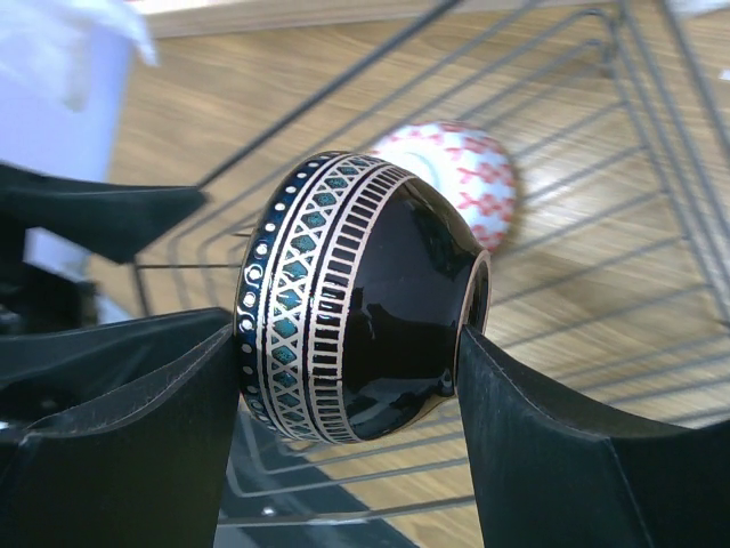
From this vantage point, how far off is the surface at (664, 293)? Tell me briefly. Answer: Close to 28.5 centimetres.
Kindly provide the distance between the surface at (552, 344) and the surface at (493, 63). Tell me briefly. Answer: Straight line: 21.4 centimetres.
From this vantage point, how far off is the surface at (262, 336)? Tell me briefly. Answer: Somewhere near 12.8 centimetres.
